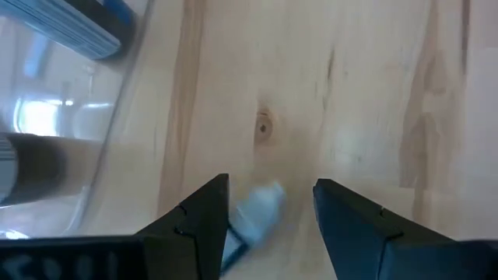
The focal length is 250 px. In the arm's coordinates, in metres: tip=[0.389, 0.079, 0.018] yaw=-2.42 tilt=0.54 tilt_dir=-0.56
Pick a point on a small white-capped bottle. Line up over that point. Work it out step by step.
Small white-capped bottle: pixel (255, 214)
Going straight down, the gripper lands at: (275, 186)
Error right in the picture: about -0.009 m
Error up in the picture: about -0.013 m
Picture right, in the arm's axes = (cos(yaw), sin(yaw)) = (cos(-2.42), sin(-2.42)) = (-0.751, -0.661)
Picture up, in the arm's axes = (-sin(yaw), cos(yaw)) = (0.661, -0.751)
Move = error right * picture right + error up * picture up = -0.009 * (-0.751, -0.661) + (-0.013) * (0.661, -0.751) = (-0.002, 0.016) m
New position = tip + move = (0.389, 0.079) + (-0.002, 0.016) = (0.387, 0.095) m
Length of the move = sqrt((-0.002)^2 + 0.016^2) = 0.016 m
Lined up already (within 0.02 m)? 0.016 < 0.02, so yes
